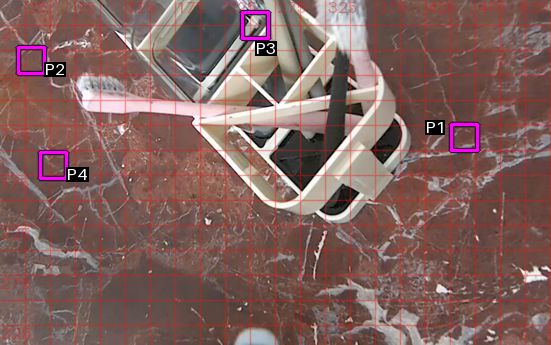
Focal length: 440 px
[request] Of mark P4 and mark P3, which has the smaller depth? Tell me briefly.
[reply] Looks like mark P3.
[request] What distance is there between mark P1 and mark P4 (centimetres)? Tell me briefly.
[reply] roughly 36.8 centimeters
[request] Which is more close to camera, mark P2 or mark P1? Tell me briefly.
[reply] Mark P1, it seems.
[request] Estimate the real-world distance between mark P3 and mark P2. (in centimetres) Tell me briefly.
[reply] The distance is about 28.0 centimeters.
